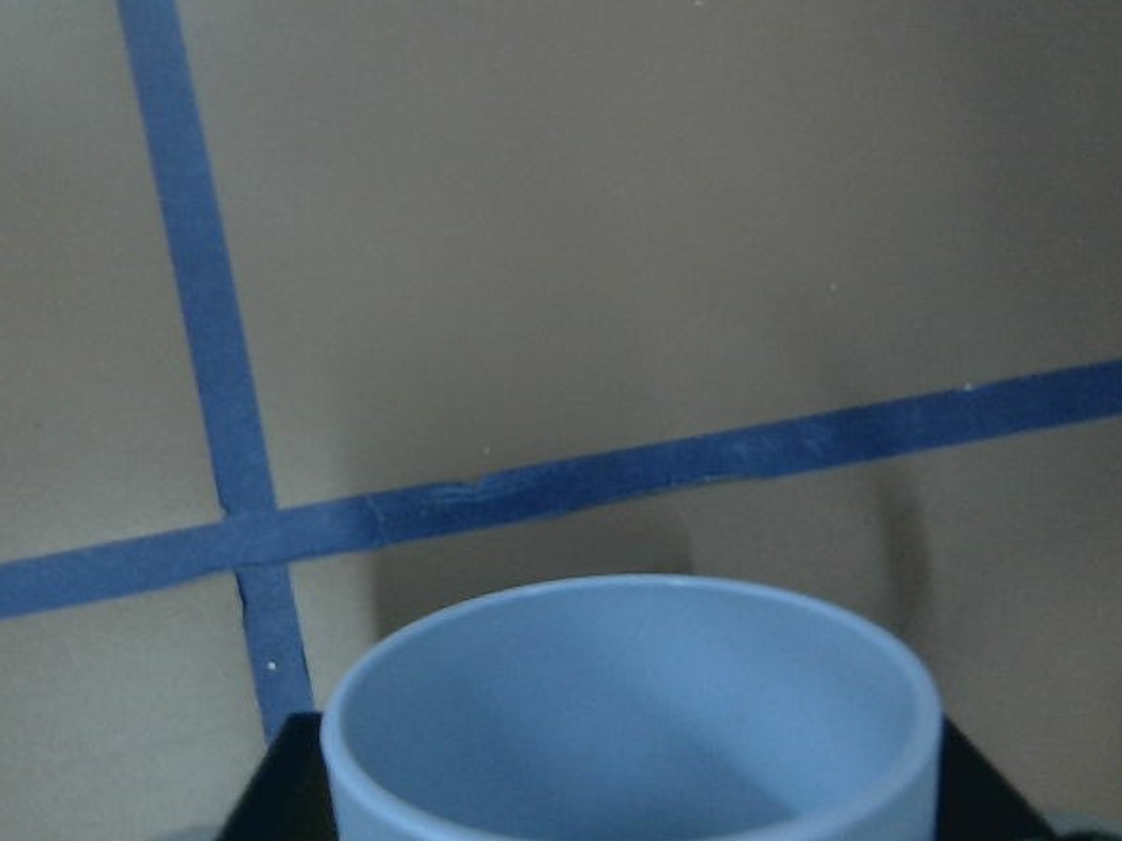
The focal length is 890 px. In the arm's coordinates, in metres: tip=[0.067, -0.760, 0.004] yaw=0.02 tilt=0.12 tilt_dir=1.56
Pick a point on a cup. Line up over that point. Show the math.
Cup: pixel (622, 719)
Going straight down, the gripper lands at: (605, 727)
Offset right in the image ~ 0.002 m
Offset up in the image ~ 0.006 m
Image right, in the arm's axes = (cos(yaw), sin(yaw)) = (cos(0.02), sin(0.02)) = (1.000, 0.020)
Image up, in the arm's axes = (-sin(yaw), cos(yaw)) = (-0.020, 1.000)
Move = offset right * image right + offset up * image up = 0.002 * (1.000, 0.020) + 0.006 * (-0.020, 1.000) = (0.002, 0.006) m
Target = tip + move = (0.067, -0.760) + (0.002, 0.006) = (0.069, -0.754) m
Length of the move = sqrt(0.002**2 + 0.006**2) = 0.006 m
Lined up already (within 0.02 m)? 0.006 < 0.02, so yes
